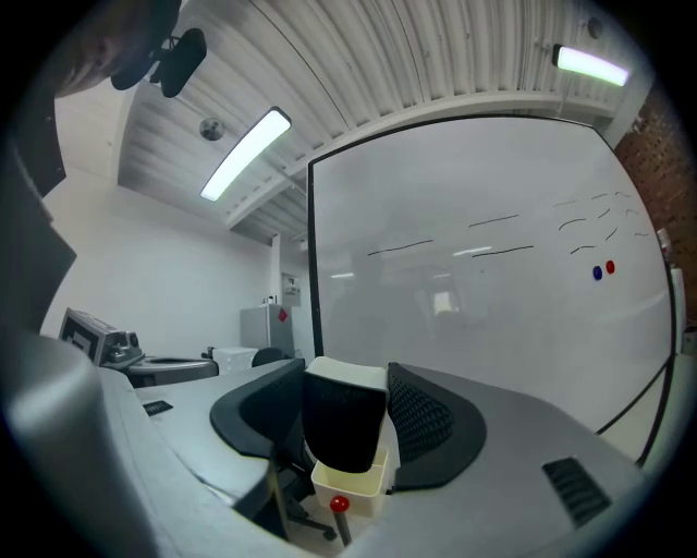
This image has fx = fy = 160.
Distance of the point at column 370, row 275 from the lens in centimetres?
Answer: 32 cm.
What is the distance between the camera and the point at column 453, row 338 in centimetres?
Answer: 24 cm.
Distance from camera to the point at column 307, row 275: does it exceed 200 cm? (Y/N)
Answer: Y.
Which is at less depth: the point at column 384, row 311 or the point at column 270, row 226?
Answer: The point at column 384, row 311.
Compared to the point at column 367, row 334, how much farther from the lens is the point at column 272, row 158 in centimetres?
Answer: 124 cm.
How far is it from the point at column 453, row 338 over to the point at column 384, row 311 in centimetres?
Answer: 13 cm.
